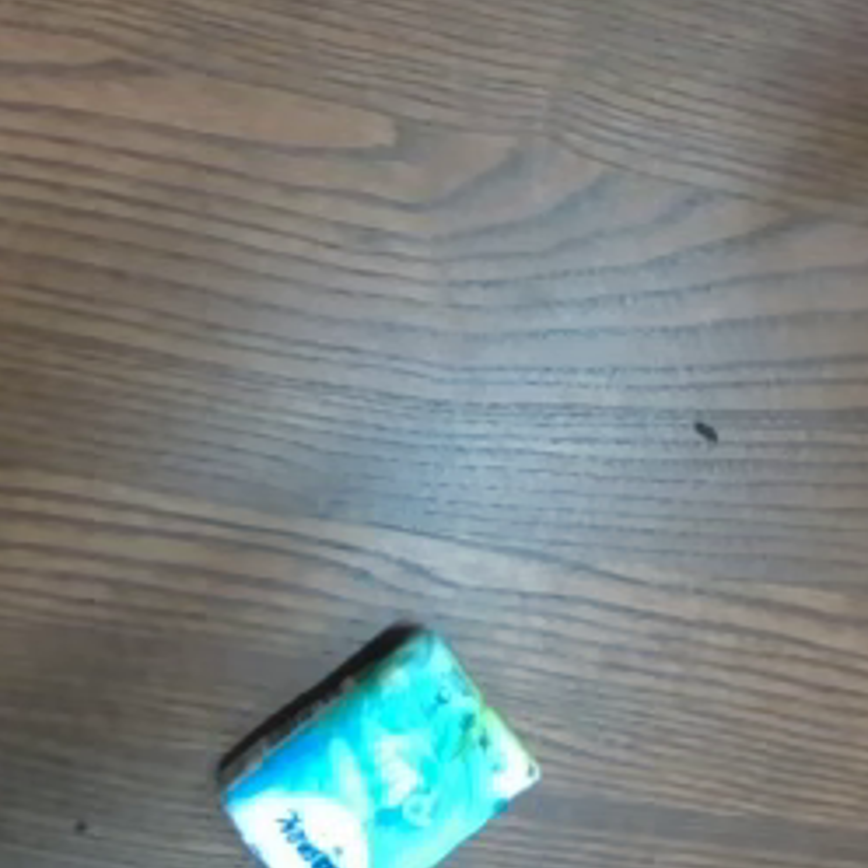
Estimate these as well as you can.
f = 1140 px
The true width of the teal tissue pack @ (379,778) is 73mm.
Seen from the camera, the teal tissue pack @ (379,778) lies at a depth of 310mm.
